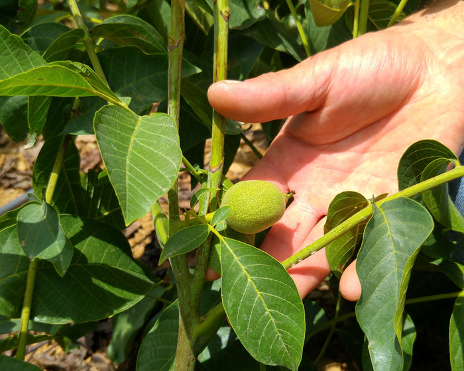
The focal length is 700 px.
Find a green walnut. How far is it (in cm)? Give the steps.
Location: (254, 205)
Edge pixels: (221, 205), (288, 199)
Span in the image = sqrt((288 - 221)^2 + (205 - 199)^2) = 67 px
Physical span ≈ 3.9 cm
Distance = focal length * physical span / span in the image = 700 * 3.9 / 67 = 40.7 cm
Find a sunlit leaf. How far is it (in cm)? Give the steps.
Location: (262, 305)
Edge pixels: (229, 238), (293, 370)
Span in the image = sqrt((293 - 229)^2 + (370 - 238)^2) = 147 px
Physical span ≈ 7.6 cm
Distance = focal length * physical span / span in the image = 700 * 7.6 / 147 = 36.2 cm
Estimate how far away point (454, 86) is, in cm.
51.6
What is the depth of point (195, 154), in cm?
56.8
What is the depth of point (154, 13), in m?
0.525
